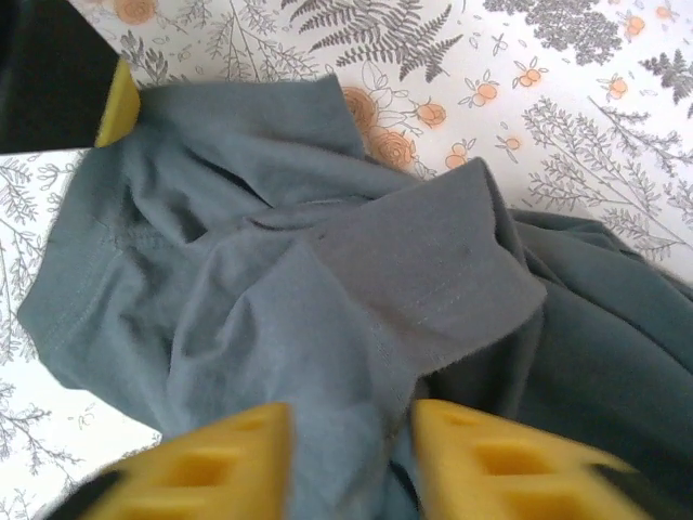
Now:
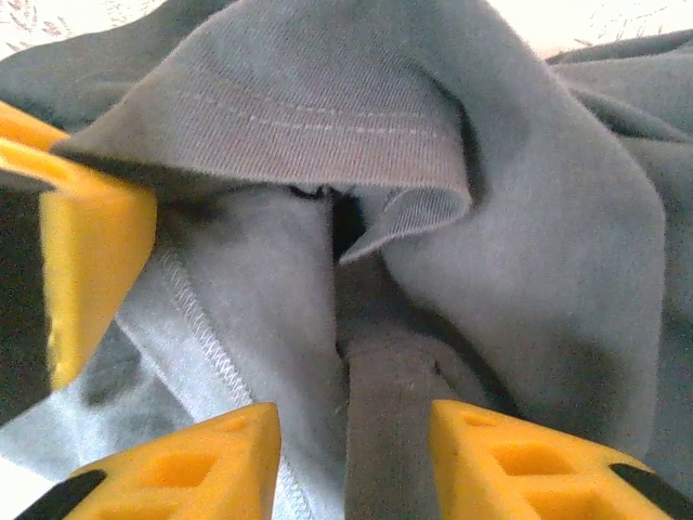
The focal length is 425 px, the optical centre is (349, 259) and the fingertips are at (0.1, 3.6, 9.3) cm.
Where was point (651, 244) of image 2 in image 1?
[533, 332]
